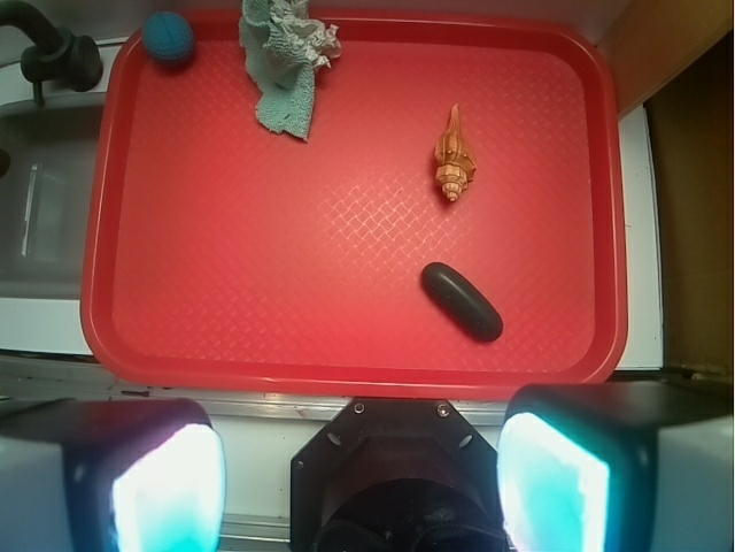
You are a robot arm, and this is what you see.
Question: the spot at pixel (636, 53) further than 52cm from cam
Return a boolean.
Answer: false

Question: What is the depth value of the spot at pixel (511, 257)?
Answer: approximately 29cm

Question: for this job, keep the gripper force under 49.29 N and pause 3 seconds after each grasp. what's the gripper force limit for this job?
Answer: 49.29 N

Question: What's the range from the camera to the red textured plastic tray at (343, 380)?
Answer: approximately 27cm

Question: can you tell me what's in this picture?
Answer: a red tray holds a spiky tan seashell, a smooth dark oblong object, a teal cloth and a blue ball, with a sink on the left and parts of the gripper along the bottom.

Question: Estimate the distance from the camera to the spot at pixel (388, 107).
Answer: approximately 30cm

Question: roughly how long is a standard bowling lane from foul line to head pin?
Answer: about 18.3 metres (60 feet)

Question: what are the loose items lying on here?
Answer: a red plastic tray

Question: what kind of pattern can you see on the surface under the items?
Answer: a crosshatched, woven-looking texture

